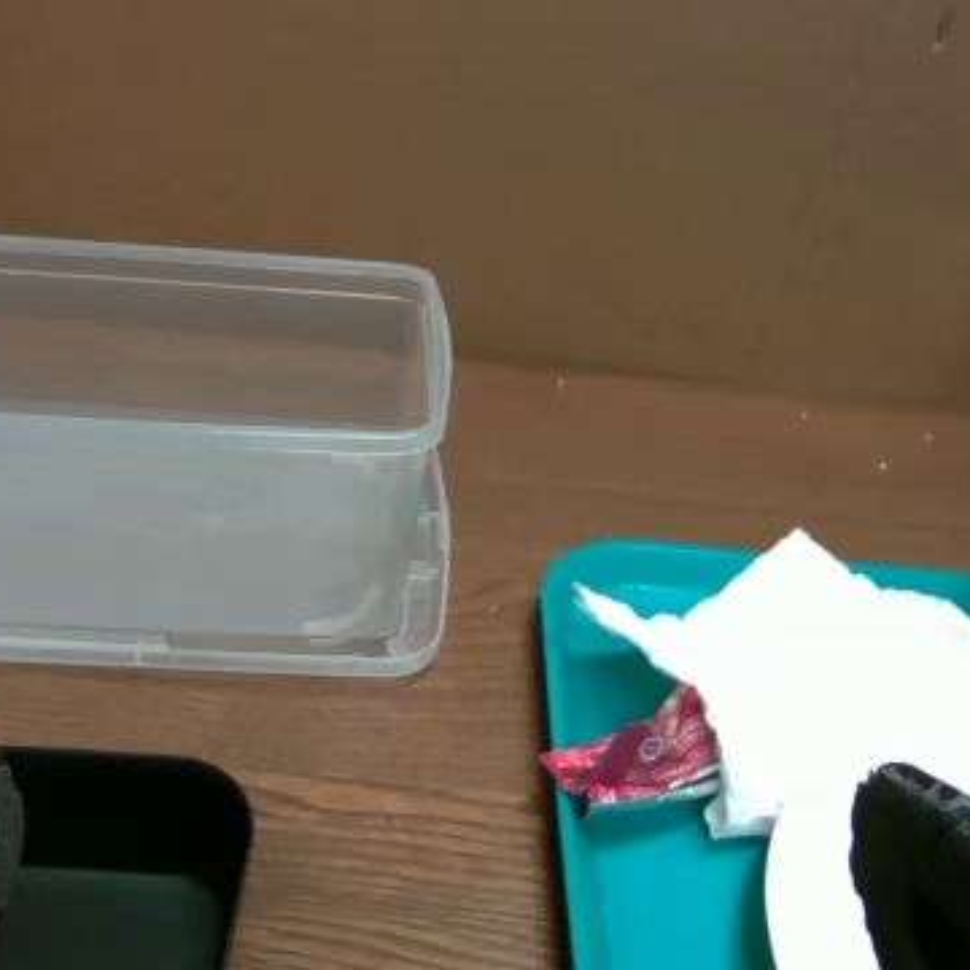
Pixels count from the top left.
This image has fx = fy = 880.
When the white napkin located at x=844, y=669 is dragged toward the photo's centre, which side of it leads, left or right? Left.
Would a gripper starting at the left edge of the image have more or less risk of hitting the white napkin located at x=844, y=669 than one at the right edge? Less.
